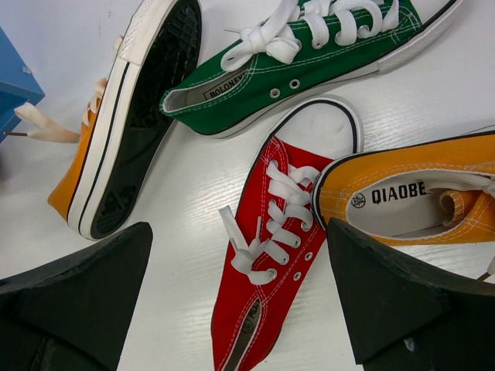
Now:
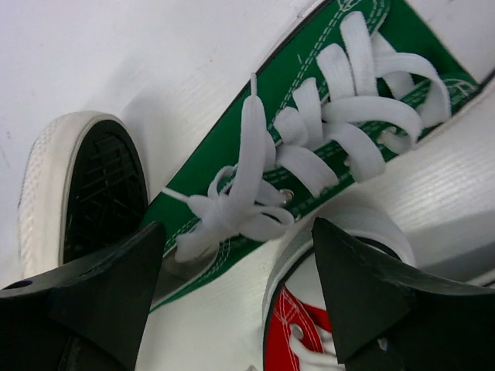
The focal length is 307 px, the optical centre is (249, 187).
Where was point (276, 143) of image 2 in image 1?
[301, 11]
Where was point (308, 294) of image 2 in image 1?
[289, 136]
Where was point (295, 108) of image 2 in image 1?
[316, 0]
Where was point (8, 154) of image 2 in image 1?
[103, 27]
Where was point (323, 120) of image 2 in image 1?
[329, 8]
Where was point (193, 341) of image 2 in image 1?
[187, 195]
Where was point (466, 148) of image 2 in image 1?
[414, 82]
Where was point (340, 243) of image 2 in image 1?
on the gripper
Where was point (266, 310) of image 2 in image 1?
[255, 158]
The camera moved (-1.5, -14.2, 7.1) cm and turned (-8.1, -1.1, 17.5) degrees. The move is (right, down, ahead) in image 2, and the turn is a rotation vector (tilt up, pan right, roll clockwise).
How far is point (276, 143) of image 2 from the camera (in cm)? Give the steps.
Same point in image 1: (301, 11)
Lens distortion: small
Corrected for the turn = (301, 11) rotated by (8.1, 1.1, -17.5) degrees = (244, -62)
Shift in y = -62 - 143 = -205 px
Pixels from centre = -62 - 187 = -249 px
Depth = (focal length * move down - pixels from centre * move ahead) / shift = (307 * (-14.2) - (-249) * 7.1) / (-205) = (-4359.4 - (-1767.9)) / (-205) = -2591.5 / (-205) = 12.6 cm
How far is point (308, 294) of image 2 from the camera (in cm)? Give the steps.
Same point in image 1: (289, 136)
Lens distortion: small
Corrected for the turn = (289, 136) rotated by (8.1, 1.1, -17.5) degrees = (272, 79)
Shift in y = 79 - 294 = -215 px
Pixels from centre = 79 - 187 = -108 px
Depth = (focal length * move down - pixels from centre * move ahead) / shift = (307 * (-14.2) - (-108) * 7.1) / (-215) = (-4359.4 - (-766.8)) / (-215) = -3592.6 / (-215) = 16.7 cm
